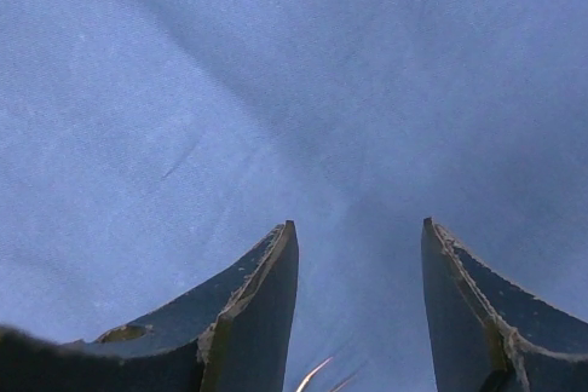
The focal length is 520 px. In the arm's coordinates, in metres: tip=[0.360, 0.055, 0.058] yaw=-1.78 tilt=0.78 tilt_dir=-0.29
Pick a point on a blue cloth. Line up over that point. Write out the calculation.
Blue cloth: at (557, 64)
Going straight down, the gripper lands at: (349, 208)
Error right in the image ≈ 0.076 m
Error up in the image ≈ 0.054 m
Image right, in the arm's axes = (cos(yaw), sin(yaw)) = (cos(-1.78), sin(-1.78)) = (-0.208, -0.978)
Image up, in the arm's axes = (-sin(yaw), cos(yaw)) = (0.978, -0.208)
Move = error right * image right + error up * image up = 0.076 * (-0.208, -0.978) + 0.054 * (0.978, -0.208) = (0.037, -0.086) m
New position = tip + move = (0.360, 0.055) + (0.037, -0.086) = (0.397, -0.031) m
Distance to move = sqrt(0.037^2 + (-0.086)^2) = 0.094 m
Already lined up (within 0.02 m)? 0.094 >= 0.02, so no
